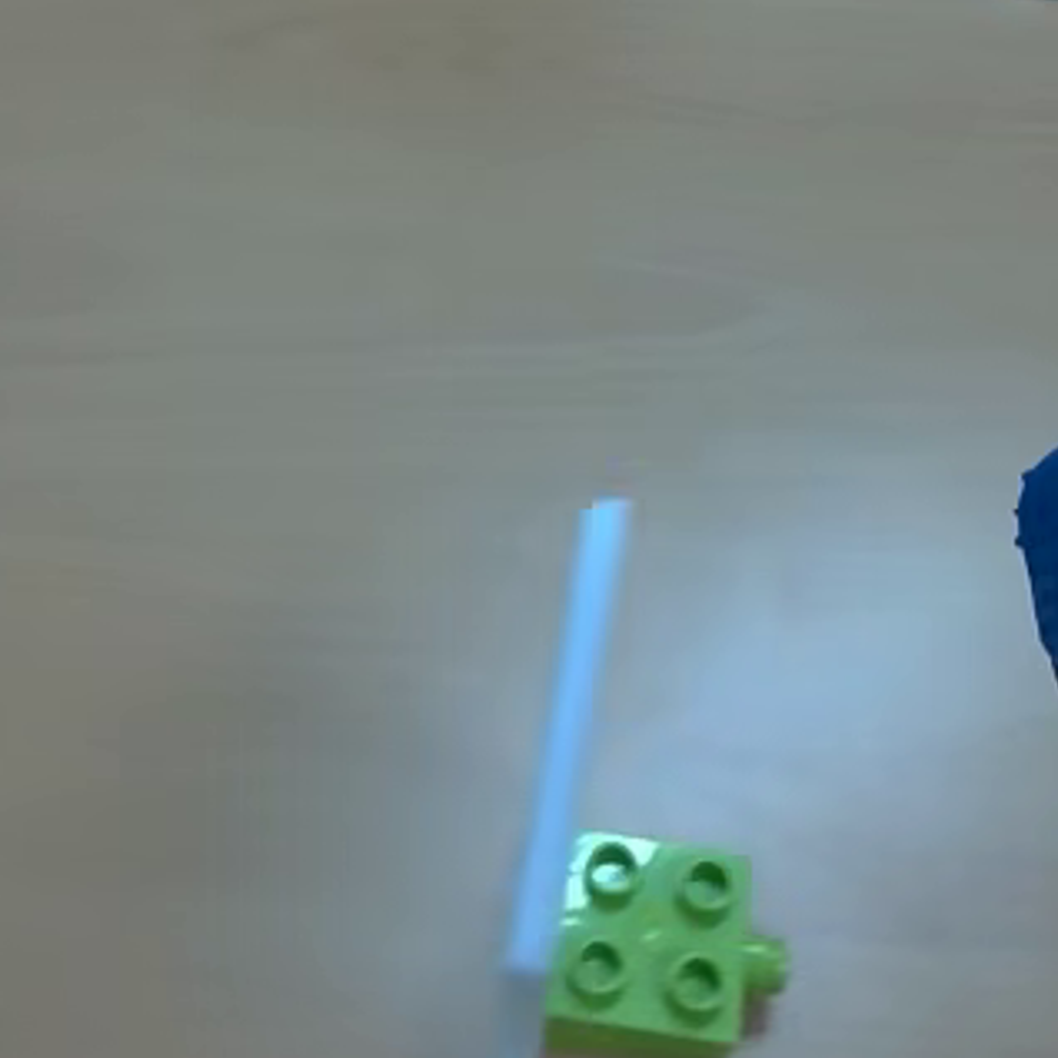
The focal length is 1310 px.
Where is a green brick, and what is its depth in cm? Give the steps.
Pixel: (660, 946)
Edge pixels: (559, 936), (783, 968)
Span in pixels = sqrt((783 - 559)^2 + (968 - 936)^2) = 226 px
Real span ≈ 4.1 cm
Depth = focal length * real span / span in pixels = 1310 * 4.1 / 226 = 23.8 cm
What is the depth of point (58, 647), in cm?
27.1
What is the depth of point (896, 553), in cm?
30.0
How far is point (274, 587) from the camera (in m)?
0.28
